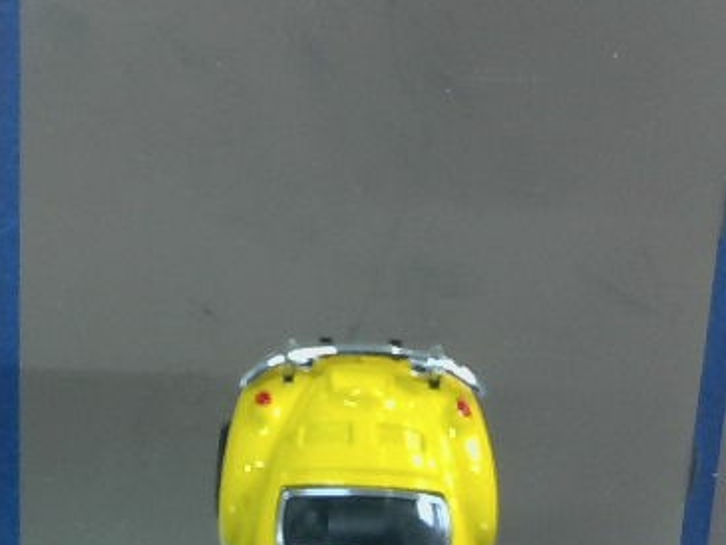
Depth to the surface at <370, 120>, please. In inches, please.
11.6 in

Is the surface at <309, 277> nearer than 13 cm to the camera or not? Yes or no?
no

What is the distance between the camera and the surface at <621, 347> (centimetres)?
31.7 cm

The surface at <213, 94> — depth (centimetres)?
28.9 cm

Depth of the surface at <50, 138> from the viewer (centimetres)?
28.5 cm

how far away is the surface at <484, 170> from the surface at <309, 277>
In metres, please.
0.067 m

